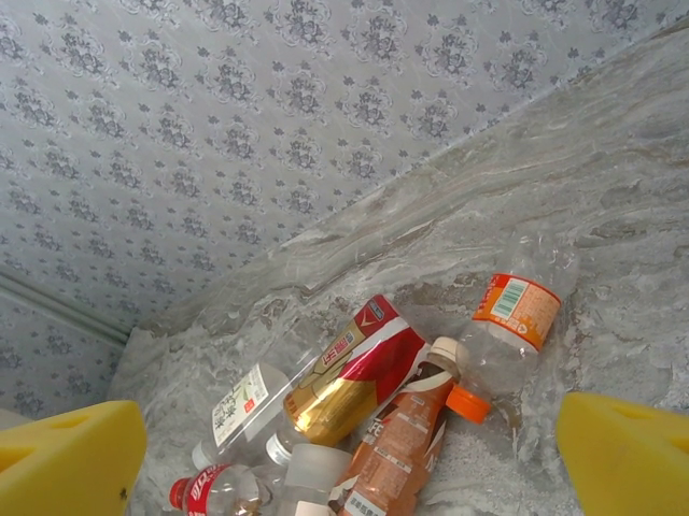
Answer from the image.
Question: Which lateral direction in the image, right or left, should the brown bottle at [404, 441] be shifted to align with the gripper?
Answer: Left

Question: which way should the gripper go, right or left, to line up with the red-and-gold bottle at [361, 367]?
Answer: Right

